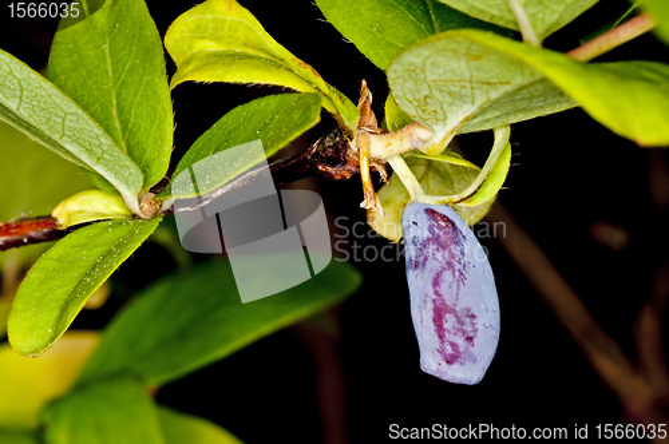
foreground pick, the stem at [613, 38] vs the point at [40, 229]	the stem at [613, 38]
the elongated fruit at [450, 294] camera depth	9.8 centimeters
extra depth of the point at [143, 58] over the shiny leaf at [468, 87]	2.1 centimeters
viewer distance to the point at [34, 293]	10.2 centimeters
